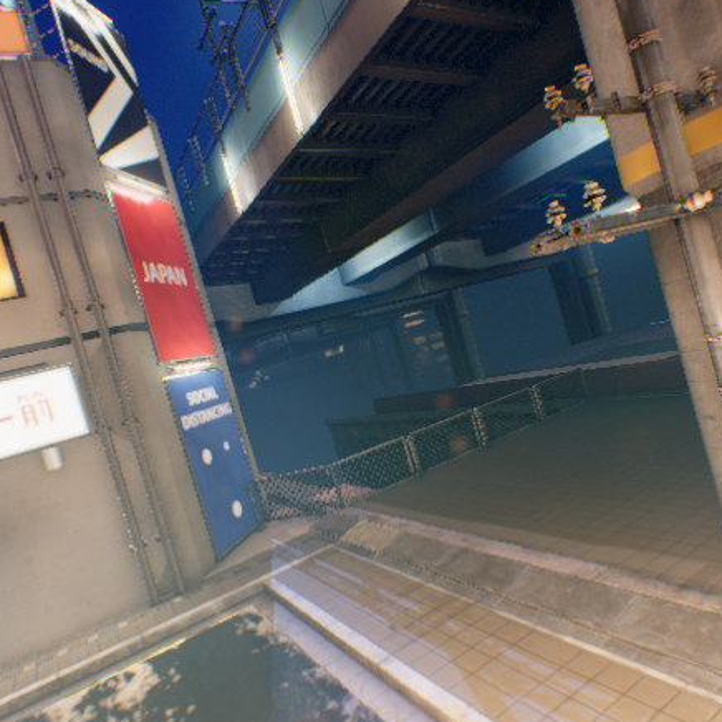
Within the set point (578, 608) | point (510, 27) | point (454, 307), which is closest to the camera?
point (578, 608)

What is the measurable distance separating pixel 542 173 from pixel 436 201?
152 inches

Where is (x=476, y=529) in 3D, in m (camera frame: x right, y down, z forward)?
(2.04, 3.03, 9.59)

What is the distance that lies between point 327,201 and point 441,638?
14.9 meters

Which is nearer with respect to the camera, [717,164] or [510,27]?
[717,164]

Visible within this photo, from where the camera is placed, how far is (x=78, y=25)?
1244cm

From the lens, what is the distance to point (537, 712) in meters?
5.10

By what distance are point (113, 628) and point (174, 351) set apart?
6.03 m

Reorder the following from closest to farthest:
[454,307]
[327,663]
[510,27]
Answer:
[327,663] < [510,27] < [454,307]

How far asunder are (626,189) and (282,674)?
7642mm

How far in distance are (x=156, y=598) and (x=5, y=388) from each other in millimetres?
5135

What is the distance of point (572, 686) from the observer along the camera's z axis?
5343 mm

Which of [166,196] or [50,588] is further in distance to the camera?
[166,196]

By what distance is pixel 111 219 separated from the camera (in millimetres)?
11718

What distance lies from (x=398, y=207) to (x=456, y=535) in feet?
35.3

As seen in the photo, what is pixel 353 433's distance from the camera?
107 feet

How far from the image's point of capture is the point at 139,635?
923 centimetres

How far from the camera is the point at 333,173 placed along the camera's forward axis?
54.5 feet

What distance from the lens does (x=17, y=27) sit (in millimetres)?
10857

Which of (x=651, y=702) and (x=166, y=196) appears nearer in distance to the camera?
(x=651, y=702)

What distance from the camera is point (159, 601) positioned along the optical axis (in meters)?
10.5

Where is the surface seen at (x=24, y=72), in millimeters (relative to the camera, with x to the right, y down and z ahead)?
(-6927, -5908, 10624)

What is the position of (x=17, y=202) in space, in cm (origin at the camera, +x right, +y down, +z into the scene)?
(-705, -323, 1053)
